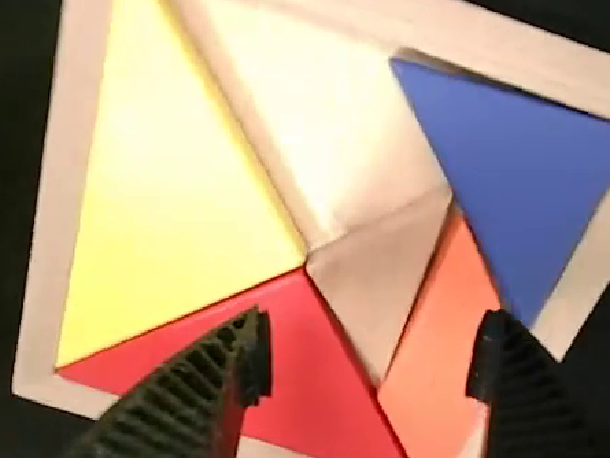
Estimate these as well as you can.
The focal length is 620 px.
Of the surface at [592, 305] and the surface at [247, 329], the shallower in depth is the surface at [247, 329].
The camera is separated from the surface at [383, 95] by 13.3 cm.
The estimated depth of the surface at [185, 113] from the camera is 13.5 cm.
The surface at [206, 163] appears at a camera distance of 13.9 cm.
The vector from the surface at [100, 66] to the surface at [247, 329] has a length of 6.3 cm.
From where the picture was taken, the surface at [357, 239] is about 14.6 cm away.
Measured point to point, the surface at [592, 305] and the surface at [206, 163] are 9.7 cm apart.
The distance separating the surface at [357, 239] and the surface at [383, 95] is roughly 3.4 cm.
